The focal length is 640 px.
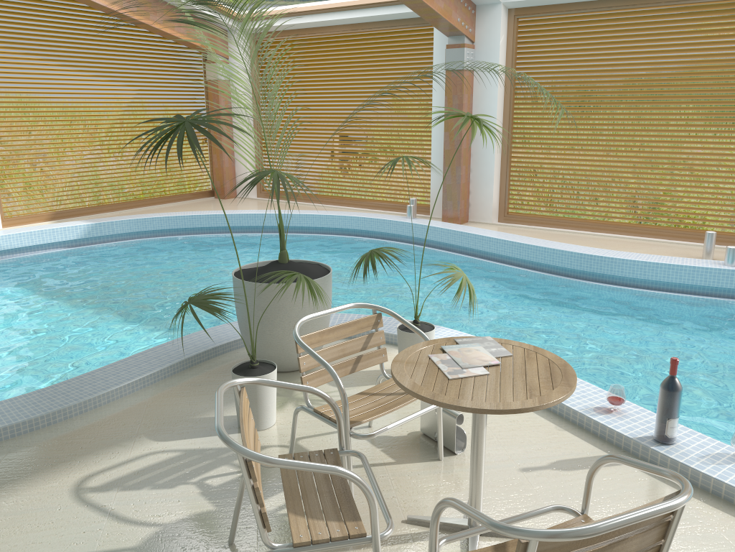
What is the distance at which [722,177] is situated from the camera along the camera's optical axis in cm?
804

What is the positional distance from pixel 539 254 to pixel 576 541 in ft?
20.7

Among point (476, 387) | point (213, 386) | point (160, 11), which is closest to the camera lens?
point (476, 387)

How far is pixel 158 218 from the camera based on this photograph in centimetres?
983

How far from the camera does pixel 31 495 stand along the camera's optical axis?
9.47 ft

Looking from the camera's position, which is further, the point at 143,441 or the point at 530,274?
the point at 530,274

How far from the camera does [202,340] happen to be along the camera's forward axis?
4.58 m

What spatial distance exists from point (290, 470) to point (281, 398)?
1.43 m

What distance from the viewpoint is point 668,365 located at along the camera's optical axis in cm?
495

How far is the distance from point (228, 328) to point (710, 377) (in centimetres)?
362

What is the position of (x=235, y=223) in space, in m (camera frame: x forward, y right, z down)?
(10.13, -2.11, -0.83)

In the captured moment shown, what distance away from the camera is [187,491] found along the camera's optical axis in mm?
2908

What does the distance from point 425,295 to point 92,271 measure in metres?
4.18

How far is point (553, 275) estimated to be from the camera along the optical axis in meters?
7.57

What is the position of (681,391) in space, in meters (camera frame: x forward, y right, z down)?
(3.07, 1.51, 0.56)

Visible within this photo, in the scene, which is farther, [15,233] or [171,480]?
[15,233]

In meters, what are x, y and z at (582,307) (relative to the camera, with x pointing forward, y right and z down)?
(6.39, 2.16, 0.31)

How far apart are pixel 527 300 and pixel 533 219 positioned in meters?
3.00

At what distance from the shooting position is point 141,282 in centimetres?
737

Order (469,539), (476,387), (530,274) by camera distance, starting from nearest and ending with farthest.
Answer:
(476,387) → (469,539) → (530,274)

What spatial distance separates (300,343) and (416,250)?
20.5 ft

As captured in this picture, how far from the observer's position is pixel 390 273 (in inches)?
304

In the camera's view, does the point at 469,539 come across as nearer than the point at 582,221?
Yes
